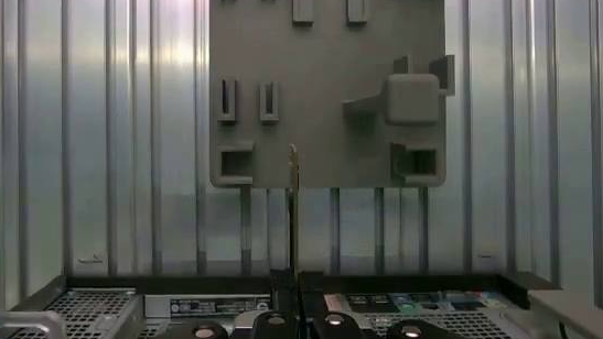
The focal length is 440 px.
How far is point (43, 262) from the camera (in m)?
0.385
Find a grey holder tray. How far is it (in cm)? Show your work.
Location: (330, 66)
Opposite edges: (210, 65), (452, 62)
Apparent size = sqrt((452 - 210)^2 + (65 - 62)^2) = 242 px
Actual size: about 20.1 cm
Distance = focal length * actual size / apparent size = 440 * 20.1 / 242 = 36.5 cm
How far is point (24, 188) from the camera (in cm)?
38.7
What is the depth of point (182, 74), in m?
0.390
